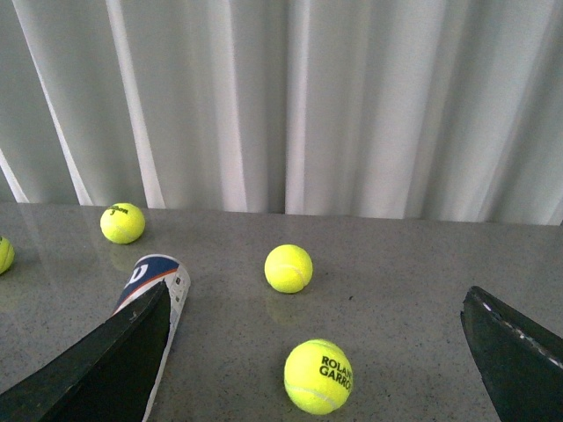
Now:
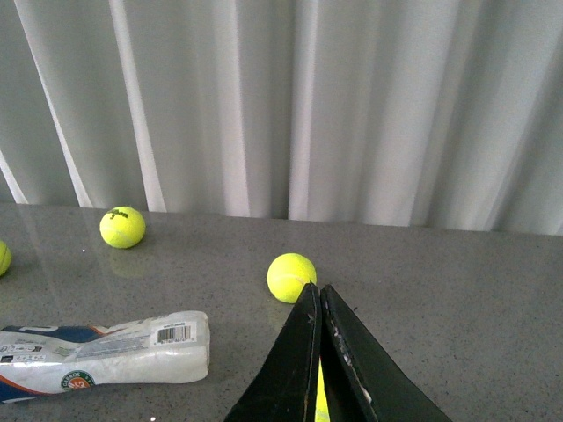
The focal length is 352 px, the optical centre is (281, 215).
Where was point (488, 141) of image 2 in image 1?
[479, 133]
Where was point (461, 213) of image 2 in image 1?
[454, 205]
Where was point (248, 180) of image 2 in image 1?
[245, 176]
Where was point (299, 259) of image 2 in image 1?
[296, 250]
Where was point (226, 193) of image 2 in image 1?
[224, 189]
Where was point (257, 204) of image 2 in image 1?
[254, 200]
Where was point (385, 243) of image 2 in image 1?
[380, 236]
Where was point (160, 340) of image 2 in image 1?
moved
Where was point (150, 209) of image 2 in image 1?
[150, 206]
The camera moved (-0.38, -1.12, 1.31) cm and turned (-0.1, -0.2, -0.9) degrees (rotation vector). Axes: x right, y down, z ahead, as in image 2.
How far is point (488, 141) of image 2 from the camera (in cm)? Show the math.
In image 1: (479, 133)
Lens distortion: small
Without the rotation = (479, 133) rotated by (0.1, 0.2, 0.9) degrees = (482, 135)
Shift in x = 482 - 488 = -6 px, too small to triangulate
Depth ≈ 59.3 cm
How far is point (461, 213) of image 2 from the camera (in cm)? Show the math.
In image 1: (454, 205)
Lens distortion: small
Without the rotation = (454, 205) rotated by (0.1, 0.2, 0.9) degrees = (456, 207)
Shift in y = 207 - 213 = -6 px, too small to triangulate
Depth ≈ 67.8 cm
